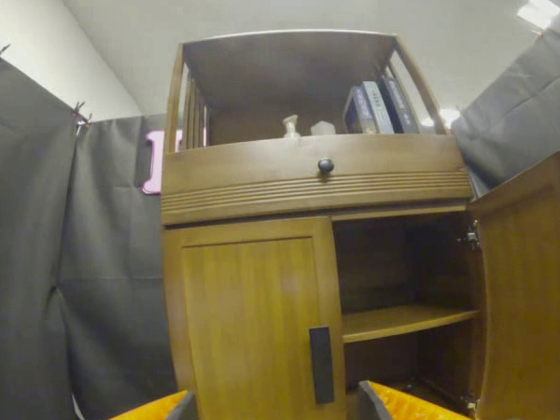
Point (47, 274) and point (303, 335) differ in depth, and the closer of them is point (303, 335).
In this photo, of point (380, 37) and point (278, 336), the more distant one is point (380, 37).
Measured point to point, point (303, 335) and point (364, 49) are 33.8 in apart.
The z-distance from the camera to point (338, 50) is 30.1 in.
The depth of point (49, 352) is 26.4 in.
From the lens, point (364, 49) is about 29.3 in away.
Going straight from point (49, 352) to point (380, 37) covers 60.0 in.
